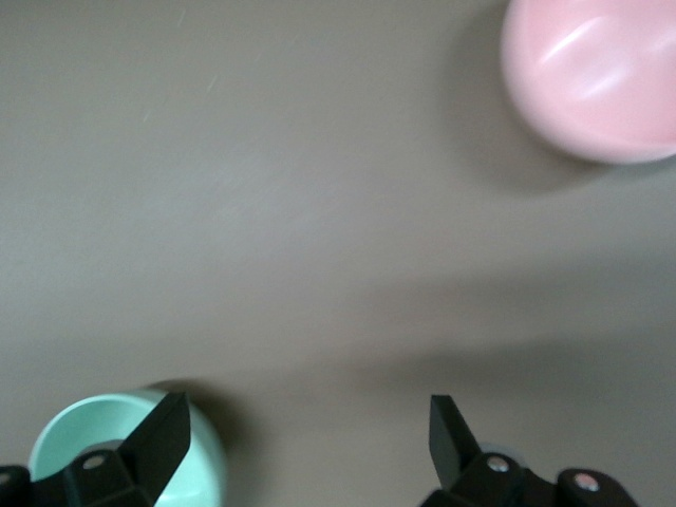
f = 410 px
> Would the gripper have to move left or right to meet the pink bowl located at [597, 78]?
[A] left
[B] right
B
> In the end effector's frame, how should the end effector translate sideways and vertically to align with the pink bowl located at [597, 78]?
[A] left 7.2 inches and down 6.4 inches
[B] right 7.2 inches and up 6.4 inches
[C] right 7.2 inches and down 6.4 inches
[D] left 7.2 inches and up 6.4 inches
B
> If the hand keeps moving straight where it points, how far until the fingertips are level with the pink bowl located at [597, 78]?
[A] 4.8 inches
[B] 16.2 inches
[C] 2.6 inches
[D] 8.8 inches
A
